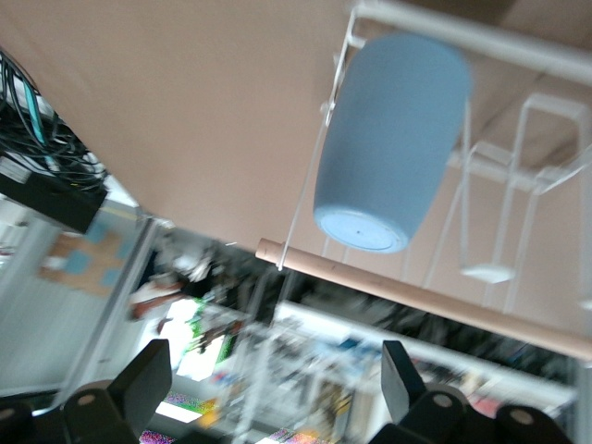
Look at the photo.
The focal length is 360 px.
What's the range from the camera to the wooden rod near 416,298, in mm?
231 mm.
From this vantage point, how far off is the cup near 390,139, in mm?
172 mm.
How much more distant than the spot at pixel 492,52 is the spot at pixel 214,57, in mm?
87 mm.
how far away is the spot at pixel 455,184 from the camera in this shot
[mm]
409 mm.
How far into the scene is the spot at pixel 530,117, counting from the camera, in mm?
290 mm.
